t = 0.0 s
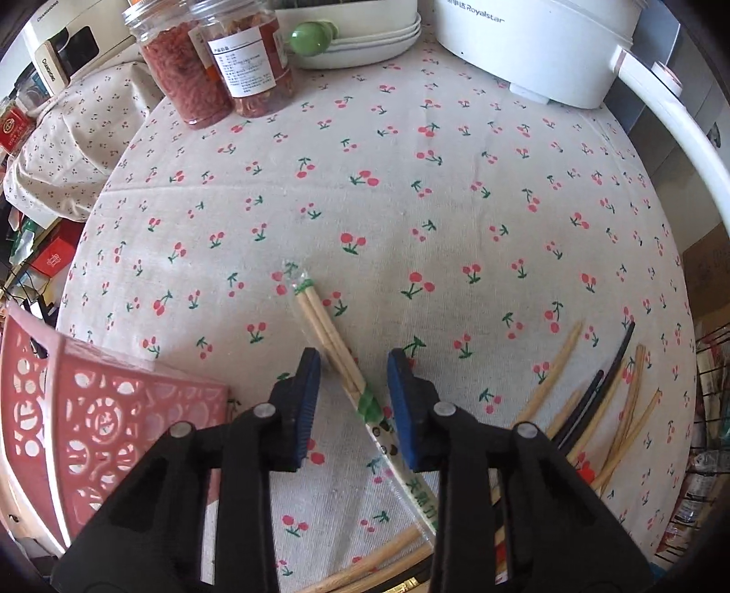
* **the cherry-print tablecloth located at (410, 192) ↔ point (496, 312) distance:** 8.3 centimeters.
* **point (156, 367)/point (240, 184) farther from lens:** Point (240, 184).
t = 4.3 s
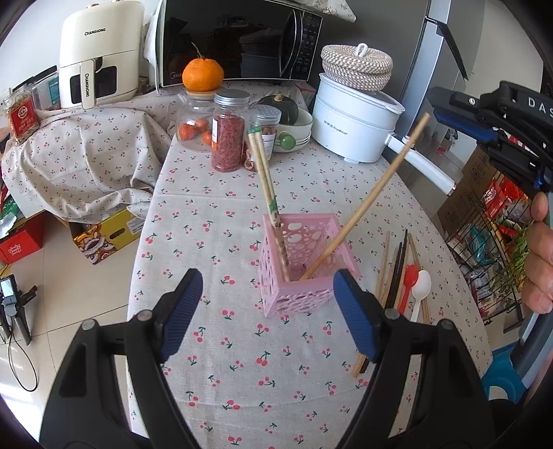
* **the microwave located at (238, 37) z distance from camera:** 37.6 centimeters.
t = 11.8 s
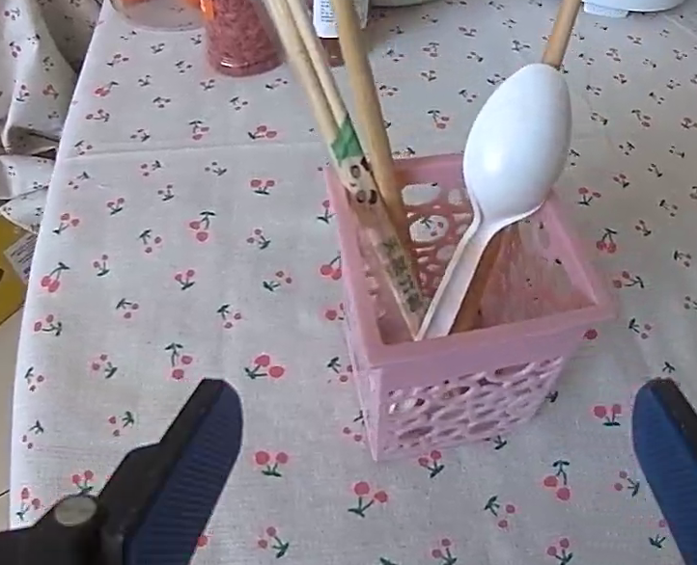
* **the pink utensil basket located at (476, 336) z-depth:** 16.1 centimeters.
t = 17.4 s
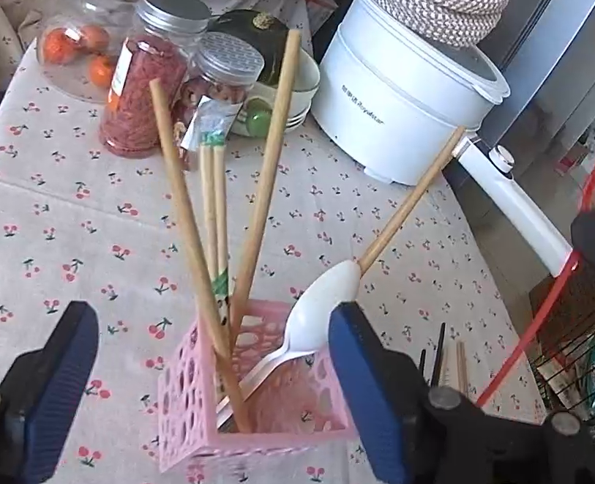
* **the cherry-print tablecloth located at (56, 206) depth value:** 30.6 centimeters.
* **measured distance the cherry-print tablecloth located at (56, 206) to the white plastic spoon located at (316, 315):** 22.1 centimeters.
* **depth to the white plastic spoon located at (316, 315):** 21.2 centimeters.
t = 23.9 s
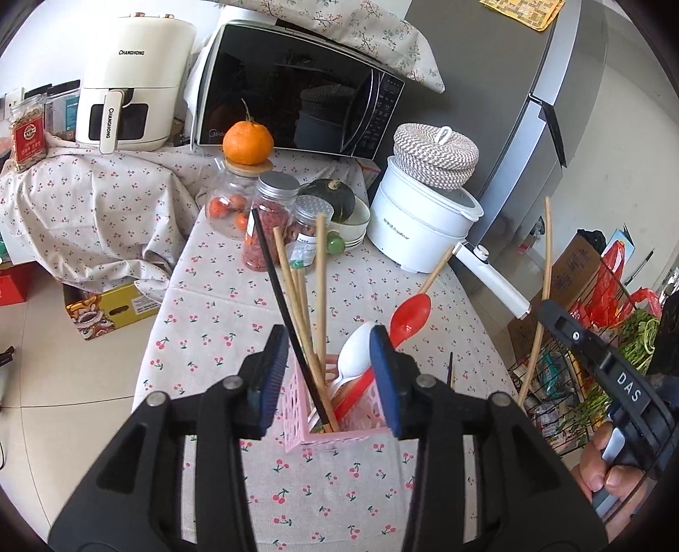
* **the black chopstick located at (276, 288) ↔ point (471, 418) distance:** 14.0 centimeters.
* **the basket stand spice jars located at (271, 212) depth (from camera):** 33.7 centimeters.
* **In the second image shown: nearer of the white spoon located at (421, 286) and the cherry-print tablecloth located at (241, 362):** The cherry-print tablecloth.
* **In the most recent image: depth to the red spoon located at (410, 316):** 19.8 centimeters.
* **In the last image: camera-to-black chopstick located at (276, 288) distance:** 17.3 centimeters.
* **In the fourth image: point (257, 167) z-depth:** 45.6 centimeters.
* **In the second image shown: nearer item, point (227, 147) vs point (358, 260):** Point (358, 260).
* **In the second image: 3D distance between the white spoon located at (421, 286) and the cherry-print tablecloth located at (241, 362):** 28.8 centimeters.
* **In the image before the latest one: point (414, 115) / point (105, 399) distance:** 40.9 centimeters.
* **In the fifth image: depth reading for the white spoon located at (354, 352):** 19.8 centimeters.
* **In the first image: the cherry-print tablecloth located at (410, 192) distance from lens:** 15.6 centimeters.
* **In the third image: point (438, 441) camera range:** 23.1 centimeters.
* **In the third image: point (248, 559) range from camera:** 21.5 centimeters.
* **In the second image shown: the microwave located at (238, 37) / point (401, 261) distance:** 59.5 centimeters.
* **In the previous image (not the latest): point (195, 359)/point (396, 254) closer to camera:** Point (195, 359).
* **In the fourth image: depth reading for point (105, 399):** 24.7 centimeters.
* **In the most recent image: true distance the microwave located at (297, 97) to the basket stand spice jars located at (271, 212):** 28.6 centimeters.
